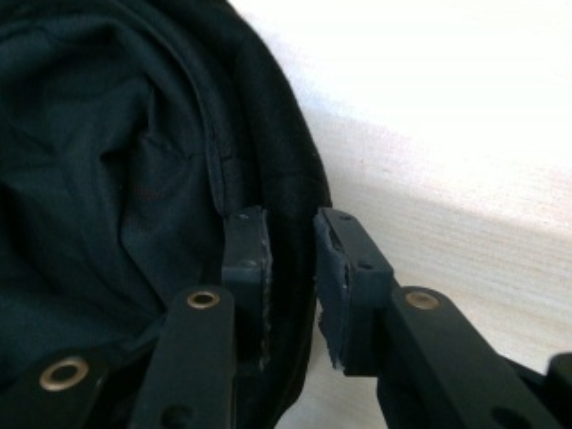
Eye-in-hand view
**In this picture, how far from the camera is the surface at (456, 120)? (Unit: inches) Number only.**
6.4

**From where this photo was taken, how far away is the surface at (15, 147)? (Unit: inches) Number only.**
6.8

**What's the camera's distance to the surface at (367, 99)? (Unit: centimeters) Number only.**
16.8

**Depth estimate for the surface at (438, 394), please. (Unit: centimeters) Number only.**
5.3

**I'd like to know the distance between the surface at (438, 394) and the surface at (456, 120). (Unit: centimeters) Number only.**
13.3

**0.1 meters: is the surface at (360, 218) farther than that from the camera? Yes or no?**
yes

